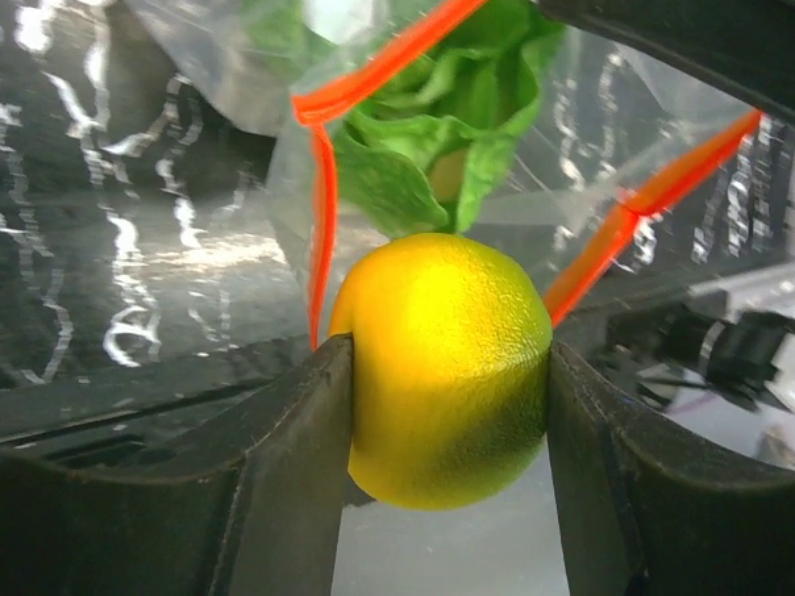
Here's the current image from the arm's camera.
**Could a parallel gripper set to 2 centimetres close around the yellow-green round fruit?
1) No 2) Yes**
1)

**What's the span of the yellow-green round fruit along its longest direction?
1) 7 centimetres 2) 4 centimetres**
1)

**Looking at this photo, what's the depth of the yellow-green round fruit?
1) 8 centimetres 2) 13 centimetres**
2)

